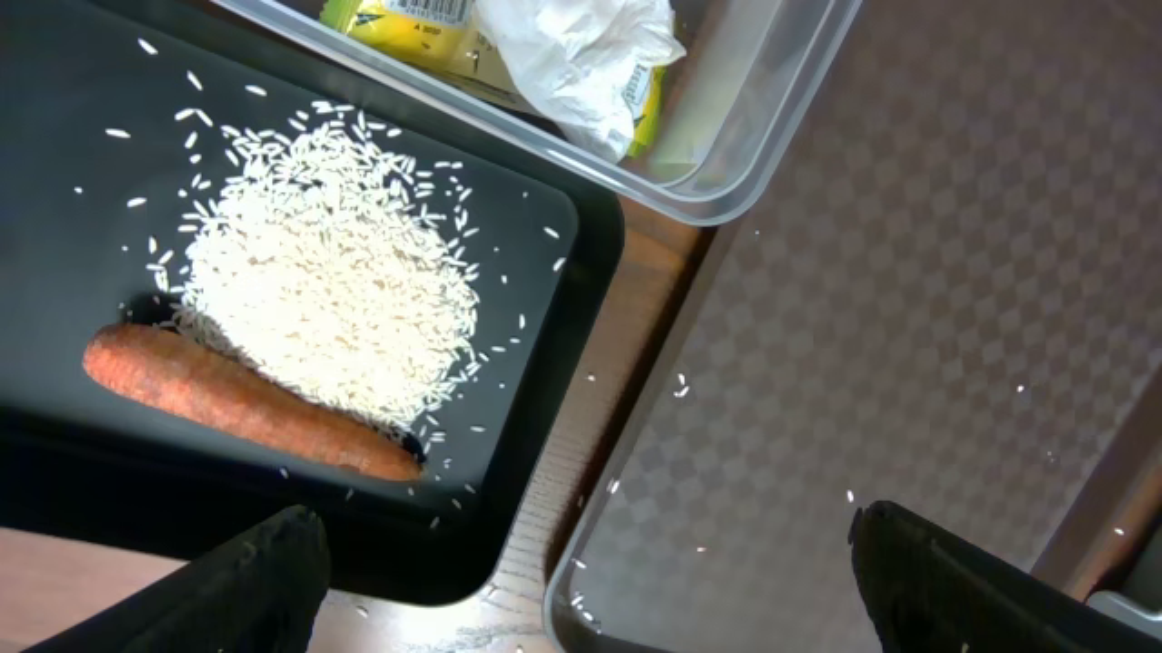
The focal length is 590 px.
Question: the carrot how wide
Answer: 1 inch

